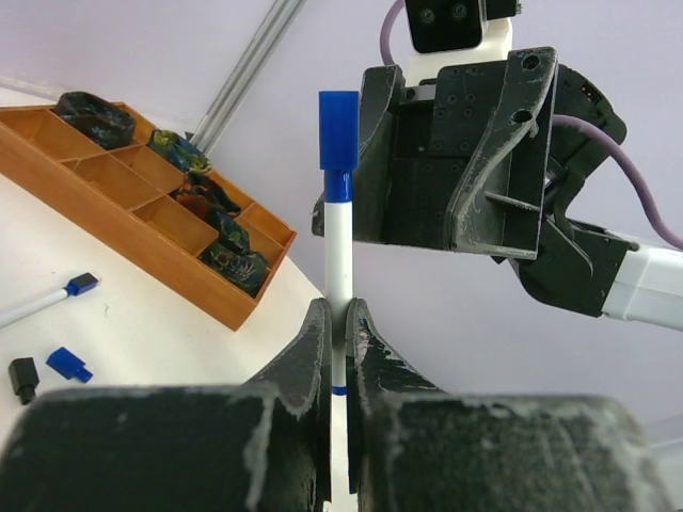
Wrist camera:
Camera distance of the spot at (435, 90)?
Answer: Roughly 226 mm.
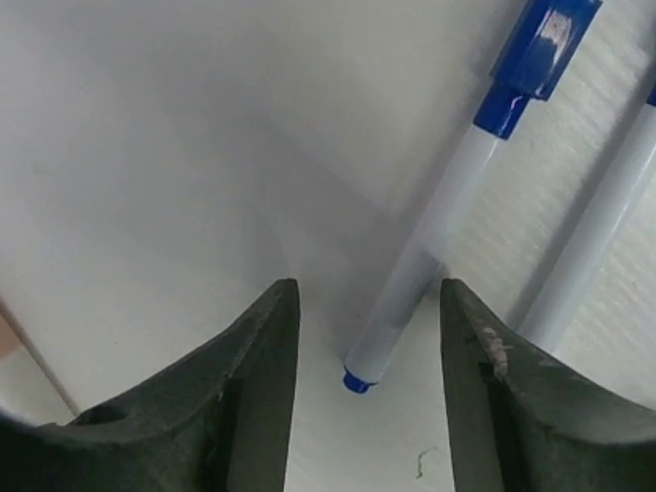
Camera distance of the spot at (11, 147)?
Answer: Roughly 150 mm.
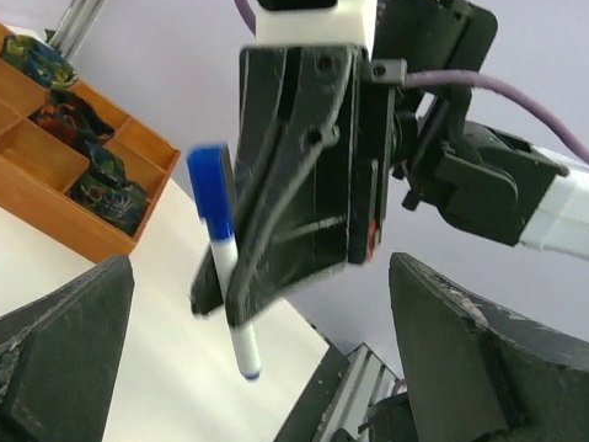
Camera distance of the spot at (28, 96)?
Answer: Roughly 563 mm.
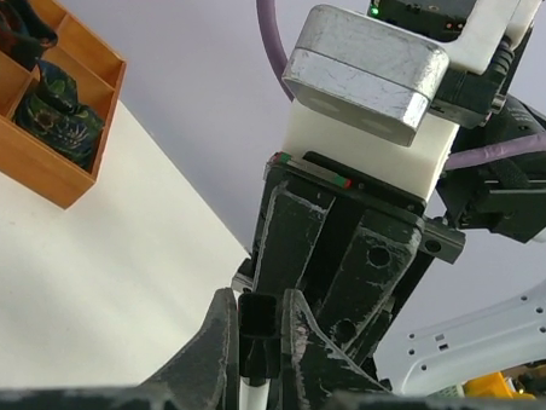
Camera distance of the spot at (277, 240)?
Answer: Roughly 171 mm.
